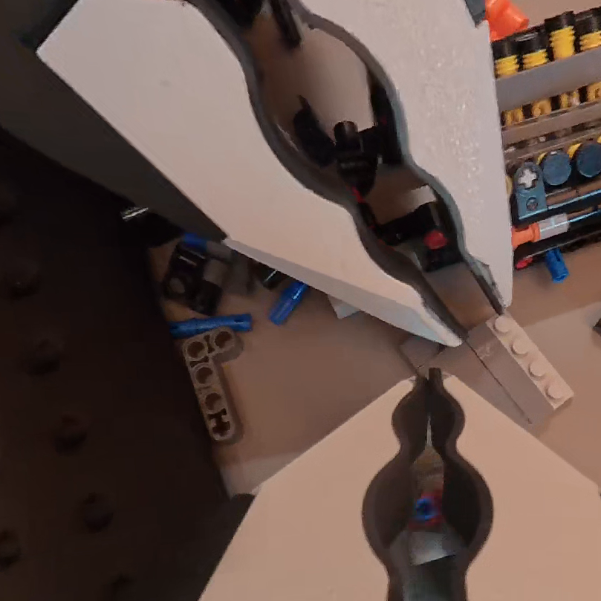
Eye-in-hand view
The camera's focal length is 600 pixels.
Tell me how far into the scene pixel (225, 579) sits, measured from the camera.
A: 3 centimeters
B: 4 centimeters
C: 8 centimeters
C: 8 centimeters
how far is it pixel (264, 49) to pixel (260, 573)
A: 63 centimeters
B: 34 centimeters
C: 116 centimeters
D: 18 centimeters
D: 18 centimeters
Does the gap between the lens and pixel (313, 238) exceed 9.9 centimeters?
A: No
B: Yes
B: Yes
